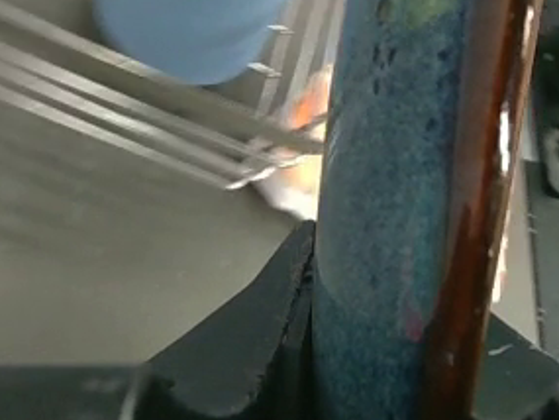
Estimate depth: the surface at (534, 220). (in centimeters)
47.3 cm
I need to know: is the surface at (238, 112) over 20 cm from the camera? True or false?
true
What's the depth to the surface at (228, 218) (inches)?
15.3 in
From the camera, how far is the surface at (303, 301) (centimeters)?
10.3 cm
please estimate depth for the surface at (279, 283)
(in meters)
0.112 m
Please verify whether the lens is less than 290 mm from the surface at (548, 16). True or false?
false
